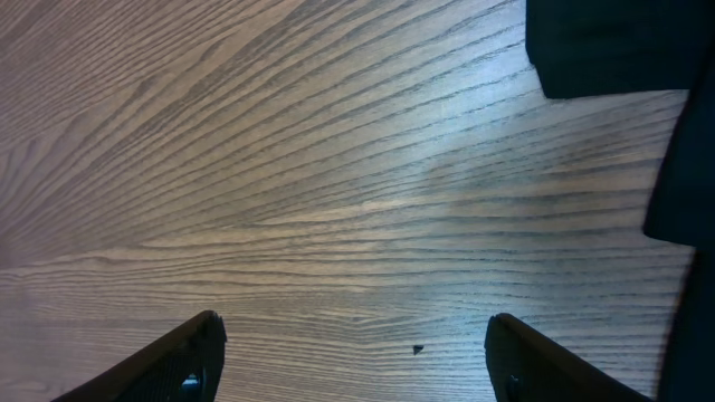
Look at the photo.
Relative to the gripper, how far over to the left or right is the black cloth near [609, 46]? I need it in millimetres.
102 mm to the right
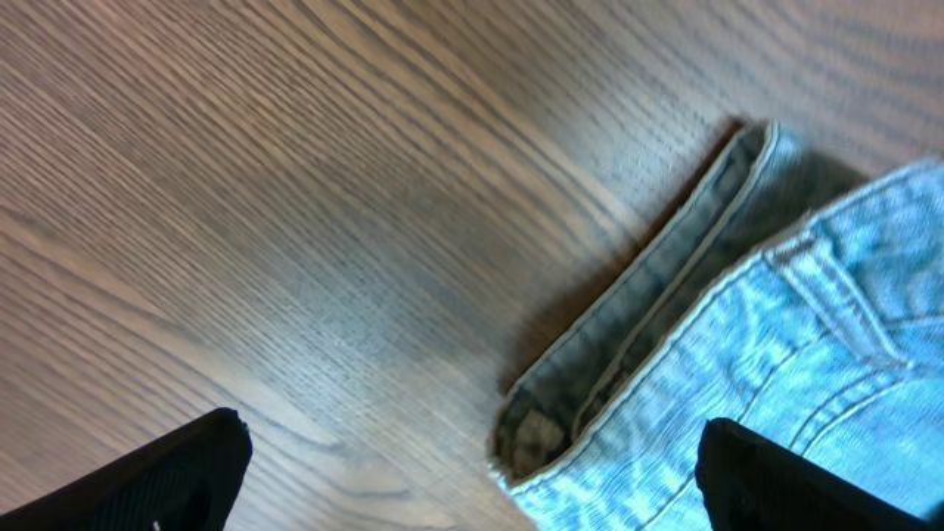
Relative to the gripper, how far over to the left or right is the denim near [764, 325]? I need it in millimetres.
90 mm to the right
